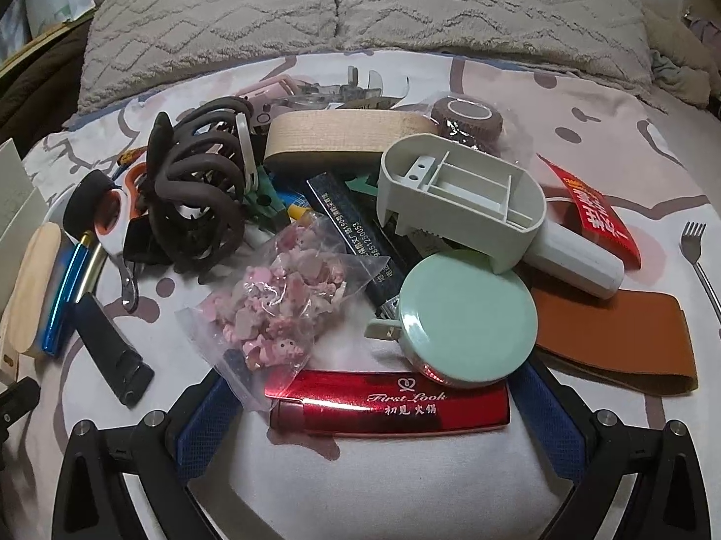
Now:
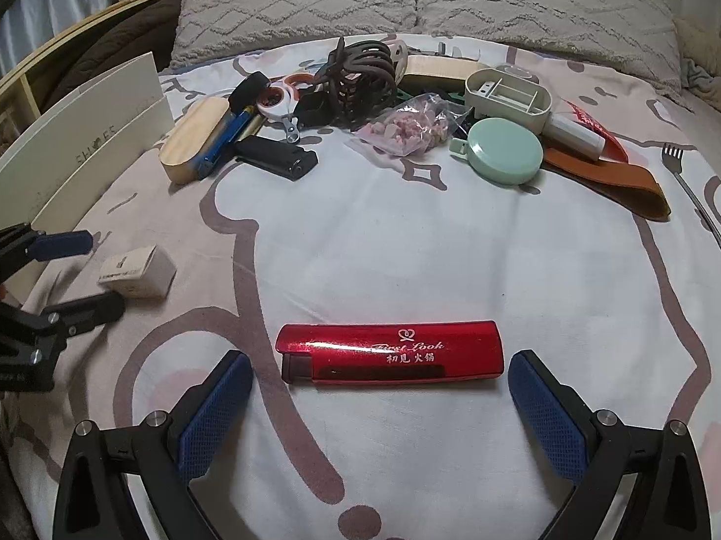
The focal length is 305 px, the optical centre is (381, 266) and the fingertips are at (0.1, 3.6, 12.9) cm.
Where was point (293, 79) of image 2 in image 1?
[136, 173]
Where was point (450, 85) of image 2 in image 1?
[356, 160]
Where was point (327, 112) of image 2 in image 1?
[160, 253]
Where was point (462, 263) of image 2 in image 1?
out of view
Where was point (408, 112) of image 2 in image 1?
[268, 274]
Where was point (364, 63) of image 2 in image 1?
[187, 171]
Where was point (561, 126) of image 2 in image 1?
[558, 245]
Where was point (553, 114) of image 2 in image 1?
[546, 222]
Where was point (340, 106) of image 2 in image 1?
[173, 242]
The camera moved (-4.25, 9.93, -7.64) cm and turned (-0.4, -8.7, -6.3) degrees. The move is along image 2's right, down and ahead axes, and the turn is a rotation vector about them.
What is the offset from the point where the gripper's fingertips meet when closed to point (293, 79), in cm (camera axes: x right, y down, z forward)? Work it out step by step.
Match in image 1: (136, 173)
Lens distortion: too large to triangulate
Depth by eye ≈ 24.1 cm
Right of the camera ≈ -8.3 cm
Down from the camera ≈ -17.8 cm
From the fingertips = (right, down, depth) - fingertips = (-8.3, -17.8, 24.1) - (0.1, 3.6, 12.9) = (-8.4, -21.4, 11.2) cm
Would the fingertips close on that exact spot? no
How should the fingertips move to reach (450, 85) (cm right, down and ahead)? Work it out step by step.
Match in image 1: (356, 160)
Lens distortion: too large to triangulate
Depth by eye ≈ 20.6 cm
Right of the camera ≈ 5.4 cm
Down from the camera ≈ -14.4 cm
From the fingertips = (right, down, depth) - fingertips = (5.4, -14.4, 20.6) - (0.1, 3.6, 12.9) = (5.3, -18.0, 7.7) cm
Would the fingertips close on that exact spot? no
